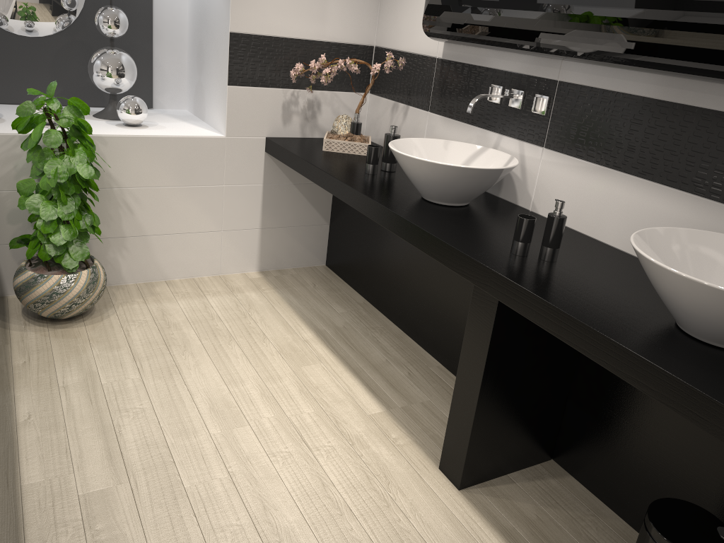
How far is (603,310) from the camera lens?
5.90 feet

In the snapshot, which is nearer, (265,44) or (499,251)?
(499,251)

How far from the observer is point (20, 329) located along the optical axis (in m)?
2.96

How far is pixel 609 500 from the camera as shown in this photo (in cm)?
226

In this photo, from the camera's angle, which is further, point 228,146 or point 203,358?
point 228,146

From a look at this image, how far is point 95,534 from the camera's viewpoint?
1899mm

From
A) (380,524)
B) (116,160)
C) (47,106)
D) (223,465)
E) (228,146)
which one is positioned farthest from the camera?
(228,146)

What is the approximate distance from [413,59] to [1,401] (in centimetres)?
255

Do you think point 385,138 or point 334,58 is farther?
point 334,58

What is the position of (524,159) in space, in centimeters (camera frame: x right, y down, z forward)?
(72, -40, 275)

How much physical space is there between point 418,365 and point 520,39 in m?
1.56

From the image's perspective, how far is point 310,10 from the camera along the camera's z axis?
11.4 feet

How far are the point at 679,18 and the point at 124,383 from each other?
2.44m

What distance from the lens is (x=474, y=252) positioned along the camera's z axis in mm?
2142

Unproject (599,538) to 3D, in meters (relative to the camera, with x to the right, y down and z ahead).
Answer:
(0.81, 0.97, 2.12)

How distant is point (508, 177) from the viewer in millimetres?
2851

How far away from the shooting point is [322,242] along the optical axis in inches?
160

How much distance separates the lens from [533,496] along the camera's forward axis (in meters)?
2.28

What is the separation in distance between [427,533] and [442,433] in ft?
1.84

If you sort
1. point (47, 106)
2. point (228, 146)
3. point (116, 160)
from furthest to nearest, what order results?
point (228, 146) > point (116, 160) > point (47, 106)

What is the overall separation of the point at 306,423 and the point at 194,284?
4.69ft

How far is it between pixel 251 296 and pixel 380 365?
37.5 inches

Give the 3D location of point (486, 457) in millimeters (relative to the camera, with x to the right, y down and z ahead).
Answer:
(453, 751, 2275)
